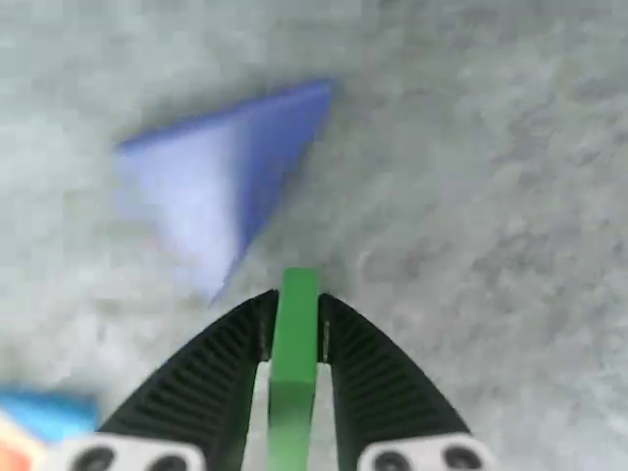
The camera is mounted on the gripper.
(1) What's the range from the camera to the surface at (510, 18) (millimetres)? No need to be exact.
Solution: Approximately 86 mm.
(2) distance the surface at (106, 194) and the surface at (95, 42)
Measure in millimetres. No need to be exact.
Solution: Approximately 38 mm.
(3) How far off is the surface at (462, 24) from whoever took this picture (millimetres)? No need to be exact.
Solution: Approximately 88 mm.
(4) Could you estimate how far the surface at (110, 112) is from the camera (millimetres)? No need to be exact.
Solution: Approximately 103 mm.
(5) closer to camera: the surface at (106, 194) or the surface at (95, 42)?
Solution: The surface at (95, 42).
